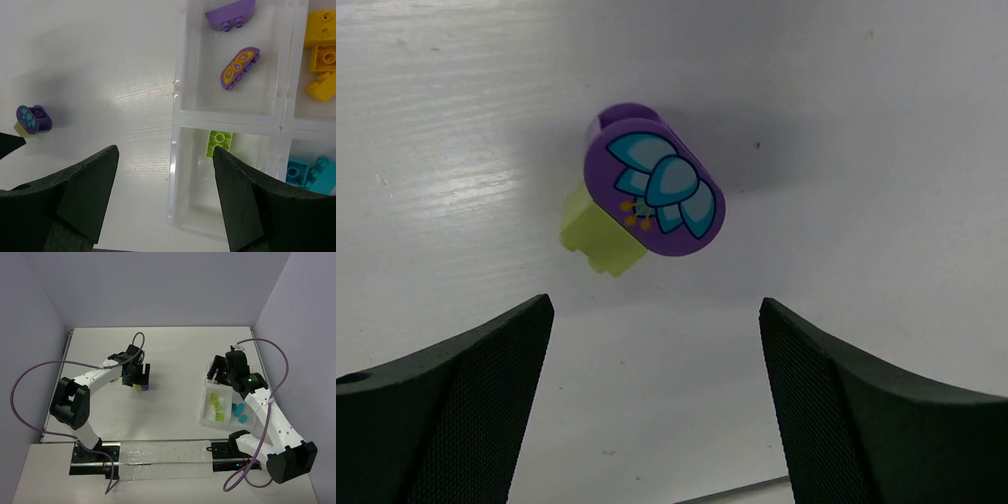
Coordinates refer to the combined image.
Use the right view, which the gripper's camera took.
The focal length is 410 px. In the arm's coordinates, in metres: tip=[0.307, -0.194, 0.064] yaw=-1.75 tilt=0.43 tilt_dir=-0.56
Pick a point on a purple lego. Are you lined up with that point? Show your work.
Purple lego: at (654, 197)
Going straight down, the gripper lands at: (640, 235)
Error right in the picture ≈ 0.004 m
Error up in the picture ≈ 0.031 m
Picture right, in the arm's axes = (cos(yaw), sin(yaw)) = (cos(-1.75), sin(-1.75)) = (-0.178, -0.984)
Picture up, in the arm's axes = (-sin(yaw), cos(yaw)) = (0.984, -0.178)
Move = error right × picture right + error up × picture up = 0.004 × (-0.178, -0.984) + 0.031 × (0.984, -0.178) = (0.030, -0.009) m
Target = tip + move = (0.307, -0.194) + (0.030, -0.009) = (0.337, -0.203) m
Length of the move = √(0.030² + (-0.009)²) = 0.031 m
Lined up (within 0.02 m)? 0.031 ≥ 0.02, so no
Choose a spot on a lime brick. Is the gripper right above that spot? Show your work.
Lime brick: at (598, 236)
Going straight down, the gripper lands at: (640, 235)
Error right in the picture ≈ -0.019 m
Error up in the picture ≈ 0.015 m
Picture right, in the arm's axes = (cos(yaw), sin(yaw)) = (cos(-1.75), sin(-1.75)) = (-0.178, -0.984)
Picture up, in the arm's axes = (-sin(yaw), cos(yaw)) = (0.984, -0.178)
Move = error right × picture right + error up × picture up = -0.019 × (-0.178, -0.984) + 0.015 × (0.984, -0.178) = (0.018, 0.016) m
Target = tip + move = (0.307, -0.194) + (0.018, 0.016) = (0.325, -0.178) m
Length of the move = √(0.018² + 0.016²) = 0.024 m
Lined up (within 0.02 m)? 0.024 ≥ 0.02, so no
